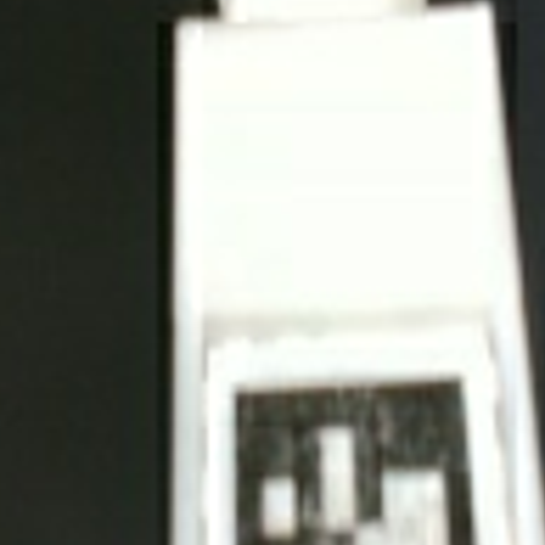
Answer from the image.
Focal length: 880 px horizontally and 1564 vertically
Input: Could you estimate how far the point at column 25, row 81 is from the camera?
Output: 22.8 centimetres
Input: Could you estimate how far the point at column 542, row 58 is from the camera?
Output: 25.2 centimetres
Input: Could you estimate how far the point at column 103, row 491 is from the camera?
Output: 19.1 centimetres
Input: Could you estimate how far the point at column 160, row 323 is from the camera?
Output: 20.7 centimetres
Input: Could you estimate how far the point at column 497, row 36 is from the camera?
Output: 25.3 centimetres
Input: Could you estimate how far the point at column 171, row 126 is from the camera?
Output: 22.9 centimetres
